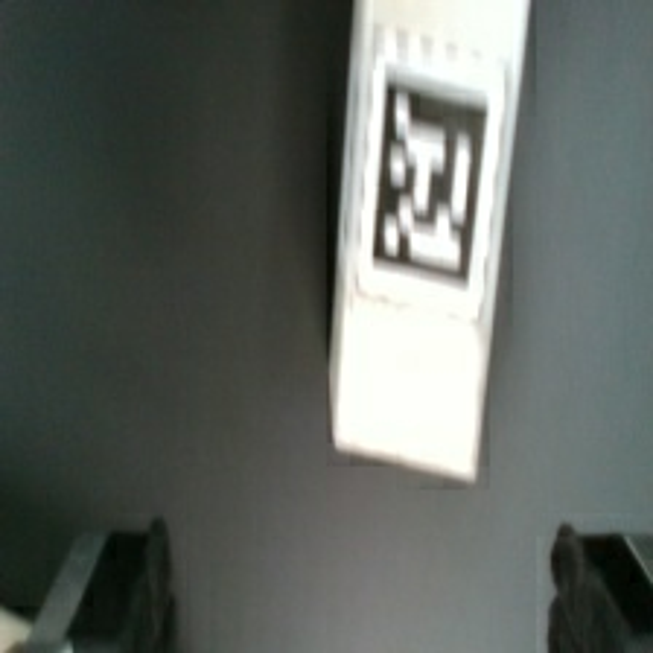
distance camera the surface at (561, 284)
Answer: around 12.6 centimeters
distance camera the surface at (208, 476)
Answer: around 12.7 centimeters
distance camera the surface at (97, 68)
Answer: around 11.6 centimeters
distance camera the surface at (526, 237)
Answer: around 12.5 centimeters
